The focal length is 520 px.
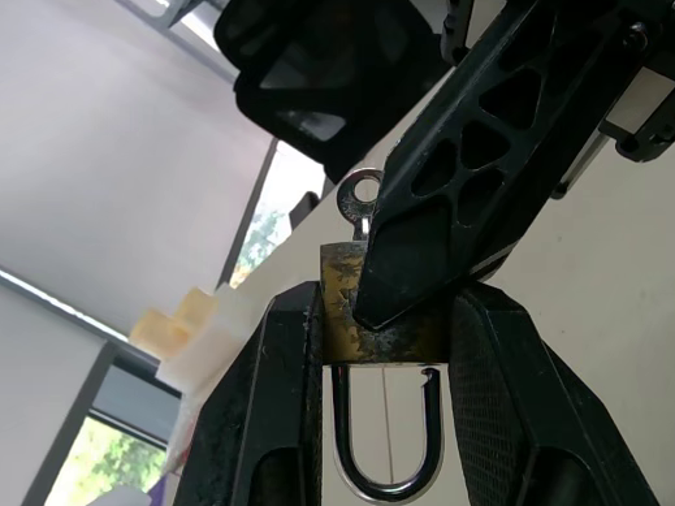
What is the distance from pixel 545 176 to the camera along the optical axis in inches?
3.56

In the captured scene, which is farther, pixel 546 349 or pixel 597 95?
pixel 597 95

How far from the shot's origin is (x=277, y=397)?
0.064 m

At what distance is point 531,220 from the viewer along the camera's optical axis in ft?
0.300

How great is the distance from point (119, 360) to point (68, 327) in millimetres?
102

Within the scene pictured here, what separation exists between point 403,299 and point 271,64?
3.660ft

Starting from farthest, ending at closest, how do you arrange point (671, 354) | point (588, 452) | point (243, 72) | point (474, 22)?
point (243, 72) → point (671, 354) → point (474, 22) → point (588, 452)

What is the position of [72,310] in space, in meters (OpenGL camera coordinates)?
(-0.457, -0.099, -0.873)

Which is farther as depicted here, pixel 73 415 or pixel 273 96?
pixel 273 96

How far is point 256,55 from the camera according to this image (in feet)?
3.614

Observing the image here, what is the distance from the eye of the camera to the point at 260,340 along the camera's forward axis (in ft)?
0.242

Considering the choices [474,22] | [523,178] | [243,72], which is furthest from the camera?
[243,72]

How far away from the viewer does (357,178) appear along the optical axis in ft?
0.309

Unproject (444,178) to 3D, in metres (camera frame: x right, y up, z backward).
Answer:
(0.019, 0.013, -0.090)

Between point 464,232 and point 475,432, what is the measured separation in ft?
0.106

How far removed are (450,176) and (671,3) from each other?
4.8cm

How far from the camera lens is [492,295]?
81 millimetres

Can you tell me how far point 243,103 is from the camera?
1153mm

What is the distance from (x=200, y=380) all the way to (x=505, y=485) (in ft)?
1.984

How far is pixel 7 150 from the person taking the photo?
95.6 cm

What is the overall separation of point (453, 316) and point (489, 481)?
27 millimetres

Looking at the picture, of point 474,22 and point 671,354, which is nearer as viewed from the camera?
point 474,22

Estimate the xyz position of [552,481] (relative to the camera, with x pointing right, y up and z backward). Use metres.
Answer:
(0.025, -0.027, -0.059)
